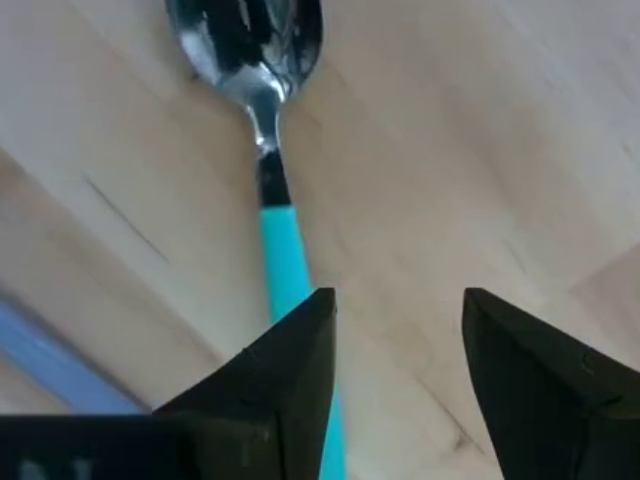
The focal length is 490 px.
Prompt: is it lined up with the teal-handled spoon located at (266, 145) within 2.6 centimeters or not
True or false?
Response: False

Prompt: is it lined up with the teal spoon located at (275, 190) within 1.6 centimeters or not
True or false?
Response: False

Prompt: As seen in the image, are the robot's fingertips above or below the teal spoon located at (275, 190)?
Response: Below

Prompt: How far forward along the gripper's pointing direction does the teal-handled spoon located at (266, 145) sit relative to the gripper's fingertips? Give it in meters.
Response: ~0.038 meters

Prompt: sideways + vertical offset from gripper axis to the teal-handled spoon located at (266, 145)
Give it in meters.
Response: Left: 0.037 meters / up: 0.031 meters

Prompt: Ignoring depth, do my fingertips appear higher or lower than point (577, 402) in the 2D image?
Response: Higher

